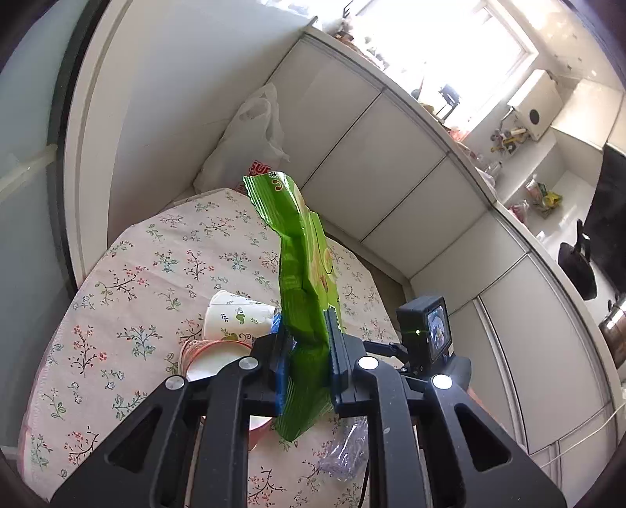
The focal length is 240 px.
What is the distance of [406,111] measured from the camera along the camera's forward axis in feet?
2.639

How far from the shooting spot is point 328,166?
998mm

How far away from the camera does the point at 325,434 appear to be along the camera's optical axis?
28.1cm

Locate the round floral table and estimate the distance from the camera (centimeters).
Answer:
(137,274), 27.0 centimeters

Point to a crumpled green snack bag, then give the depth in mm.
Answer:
(305,242), 90 mm

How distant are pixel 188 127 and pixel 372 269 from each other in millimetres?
1100

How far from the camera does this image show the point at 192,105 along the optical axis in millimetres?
447

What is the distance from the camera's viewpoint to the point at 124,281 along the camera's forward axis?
0.822 ft

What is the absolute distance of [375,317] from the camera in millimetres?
548

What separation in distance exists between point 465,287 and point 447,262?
0.221 meters

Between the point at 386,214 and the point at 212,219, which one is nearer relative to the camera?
the point at 212,219

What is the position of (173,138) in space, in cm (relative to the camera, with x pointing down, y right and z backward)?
(-29.9, -33.5, -47.3)

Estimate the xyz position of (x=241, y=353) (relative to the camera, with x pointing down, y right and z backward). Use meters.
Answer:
(0.094, -0.066, -0.219)

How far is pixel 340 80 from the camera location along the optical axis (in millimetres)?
757

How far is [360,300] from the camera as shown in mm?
557

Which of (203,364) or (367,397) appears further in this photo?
(203,364)

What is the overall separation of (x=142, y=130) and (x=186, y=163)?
1.074ft

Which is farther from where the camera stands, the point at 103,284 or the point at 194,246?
the point at 194,246

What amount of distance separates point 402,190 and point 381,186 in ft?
0.328
